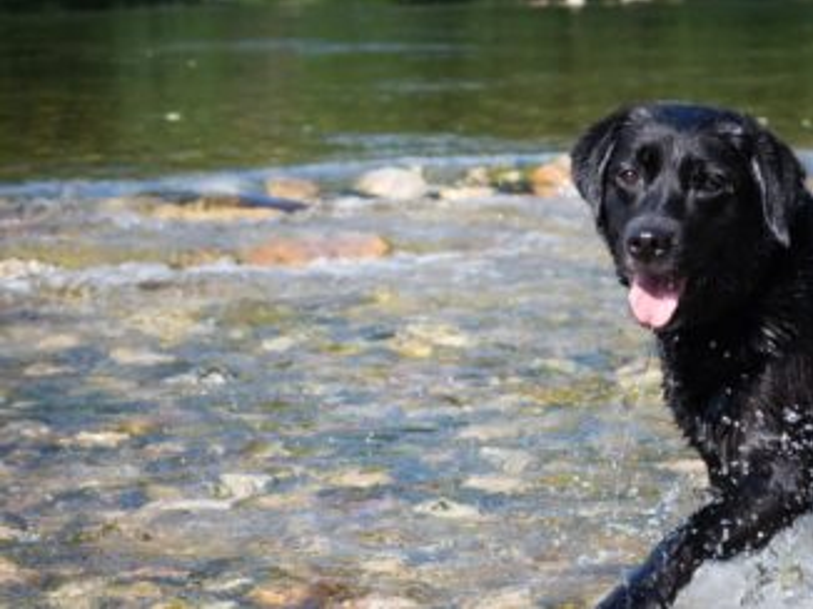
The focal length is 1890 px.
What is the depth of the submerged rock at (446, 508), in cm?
740.2
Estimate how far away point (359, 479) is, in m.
7.820
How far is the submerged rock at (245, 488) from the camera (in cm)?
774.6
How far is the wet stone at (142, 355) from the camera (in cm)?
1018.8
